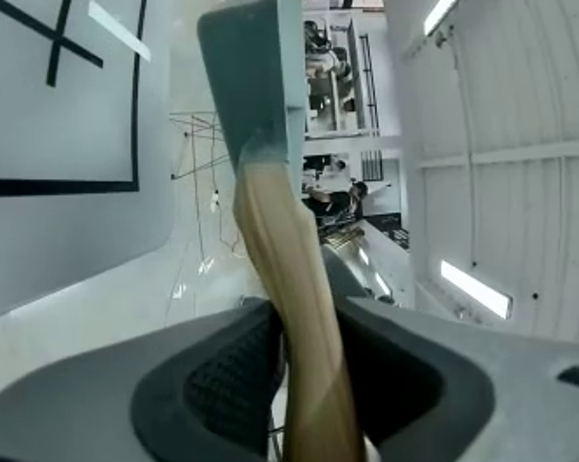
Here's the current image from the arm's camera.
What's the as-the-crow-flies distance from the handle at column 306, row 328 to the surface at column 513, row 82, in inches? Approximately 112.1 inches.
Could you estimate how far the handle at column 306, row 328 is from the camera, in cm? 9.3 centimetres from the camera.
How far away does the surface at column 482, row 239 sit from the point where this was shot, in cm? It's 261.4 centimetres away.
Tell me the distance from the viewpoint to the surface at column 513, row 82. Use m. That's 1.637 metres.
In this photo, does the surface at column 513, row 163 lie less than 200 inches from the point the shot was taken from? yep
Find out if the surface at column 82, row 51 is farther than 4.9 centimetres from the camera yep
